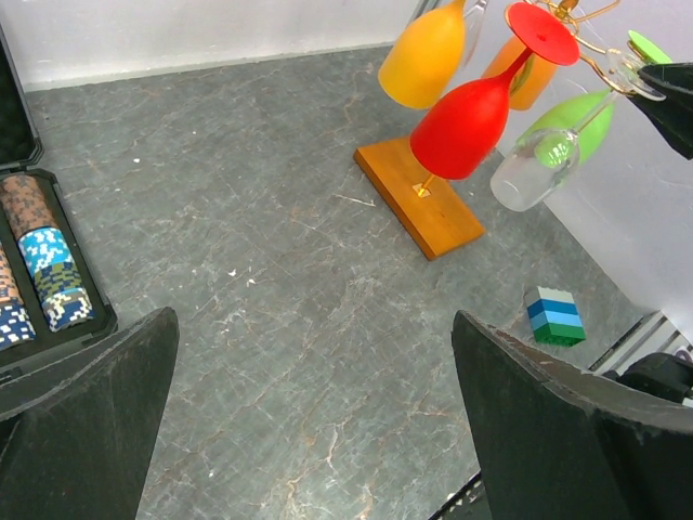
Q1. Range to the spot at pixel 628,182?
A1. Roughly 80.8 centimeters.

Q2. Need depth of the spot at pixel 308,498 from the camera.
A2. Roughly 46.8 centimeters.

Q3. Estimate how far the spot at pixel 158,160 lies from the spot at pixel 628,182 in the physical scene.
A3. Roughly 75.1 centimeters.

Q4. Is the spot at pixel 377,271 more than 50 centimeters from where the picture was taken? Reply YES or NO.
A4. YES.

